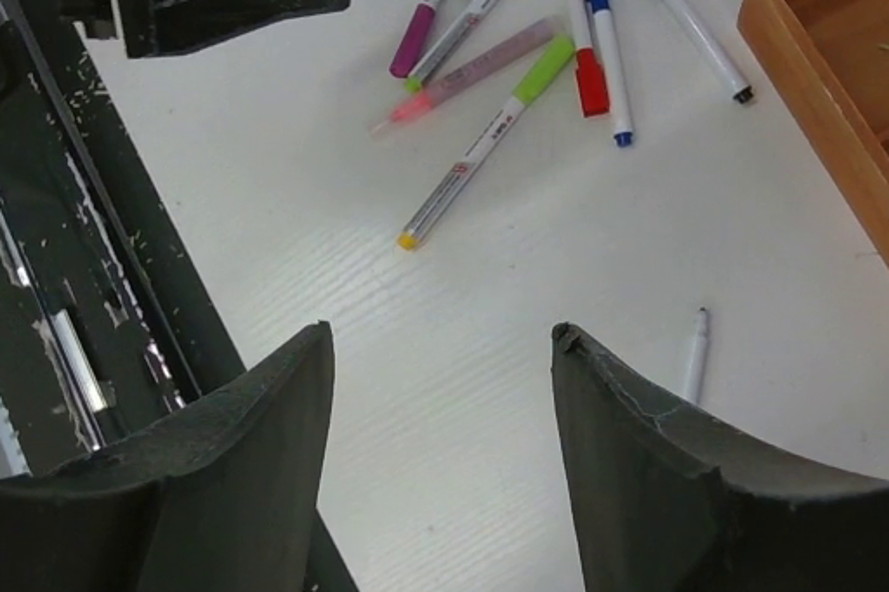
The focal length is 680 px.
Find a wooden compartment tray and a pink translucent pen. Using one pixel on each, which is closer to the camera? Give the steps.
Wooden compartment tray: at (875, 30), depth ≈ 31.7 cm
Pink translucent pen: at (537, 35), depth ≈ 36.0 cm
Compare the depths: 31.7 < 36.0
Closer to the camera: wooden compartment tray
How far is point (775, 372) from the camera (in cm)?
31.5
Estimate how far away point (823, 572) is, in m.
0.049
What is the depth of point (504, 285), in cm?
35.4
